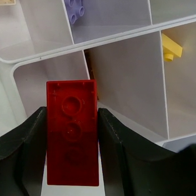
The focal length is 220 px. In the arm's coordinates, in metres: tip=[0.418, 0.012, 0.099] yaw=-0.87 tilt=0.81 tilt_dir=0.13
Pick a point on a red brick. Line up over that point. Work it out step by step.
Red brick: at (72, 138)
Going straight down, the gripper lands at: (72, 111)
Gap right in the picture ≈ -0.009 m
Gap up in the picture ≈ -0.009 m
Picture right, in the arm's axes = (cos(yaw), sin(yaw)) = (cos(-0.87), sin(-0.87)) = (0.645, -0.764)
Picture up, in the arm's axes = (-sin(yaw), cos(yaw)) = (0.764, 0.645)
Move = gap right * picture right + gap up * picture up = -0.009 * (0.645, -0.764) + (-0.009) * (0.764, 0.645) = (-0.013, 0.001) m
Target = tip + move = (0.418, 0.012) + (-0.013, 0.001) = (0.405, 0.013) m
Length of the move = sqrt((-0.013)^2 + 0.001^2) = 0.013 m
Lined up already (within 0.02 m)? 0.013 < 0.02, so yes
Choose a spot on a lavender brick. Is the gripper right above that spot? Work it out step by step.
Lavender brick: at (73, 0)
Going straight down, the gripper lands at: (72, 111)
Gap right in the picture ≈ 0.027 m
Gap up in the picture ≈ 0.080 m
Picture right, in the arm's axes = (cos(yaw), sin(yaw)) = (cos(-0.87), sin(-0.87)) = (0.645, -0.764)
Picture up, in the arm's axes = (-sin(yaw), cos(yaw)) = (0.764, 0.645)
Move = gap right * picture right + gap up * picture up = 0.027 * (0.645, -0.764) + 0.080 * (0.764, 0.645) = (0.079, 0.031) m
Target = tip + move = (0.418, 0.012) + (0.079, 0.031) = (0.497, 0.043) m
Length of the move = sqrt(0.079^2 + 0.031^2) = 0.085 m
Lined up (within 0.02 m)? 0.085 >= 0.02, so no
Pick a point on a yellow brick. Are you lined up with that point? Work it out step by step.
Yellow brick: at (171, 47)
Going straight down, the gripper lands at: (72, 111)
Gap right in the picture ≈ 0.093 m
Gap up in the picture ≈ 0.041 m
Picture right, in the arm's axes = (cos(yaw), sin(yaw)) = (cos(-0.87), sin(-0.87)) = (0.645, -0.764)
Picture up, in the arm's axes = (-sin(yaw), cos(yaw)) = (0.764, 0.645)
Move = gap right * picture right + gap up * picture up = 0.093 * (0.645, -0.764) + 0.041 * (0.764, 0.645) = (0.091, -0.045) m
Target = tip + move = (0.418, 0.012) + (0.091, -0.045) = (0.509, -0.033) m
Length of the move = sqrt(0.091^2 + (-0.045)^2) = 0.102 m
Lined up (within 0.02 m)? 0.102 >= 0.02, so no
